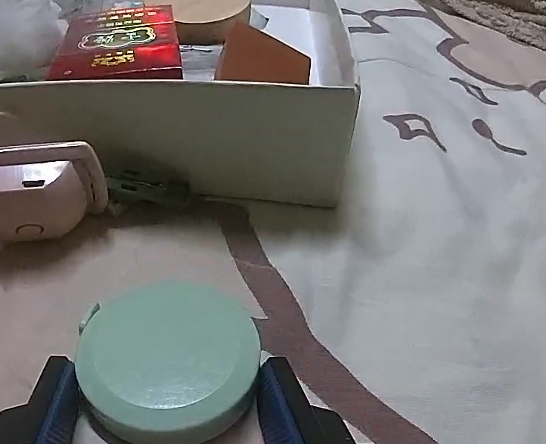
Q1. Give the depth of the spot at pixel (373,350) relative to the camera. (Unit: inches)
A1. Around 5.2 inches.

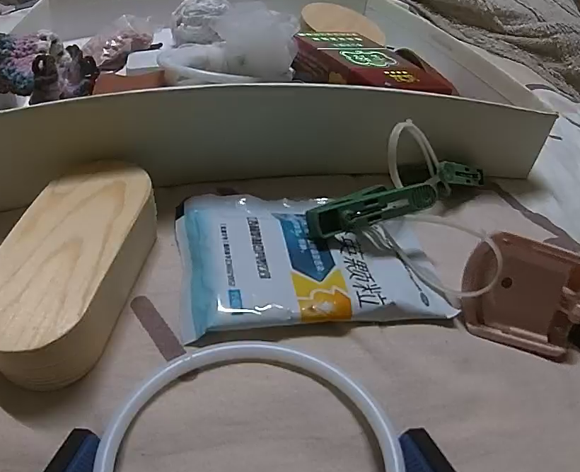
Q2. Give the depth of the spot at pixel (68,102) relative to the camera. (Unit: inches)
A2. Around 5.5 inches.

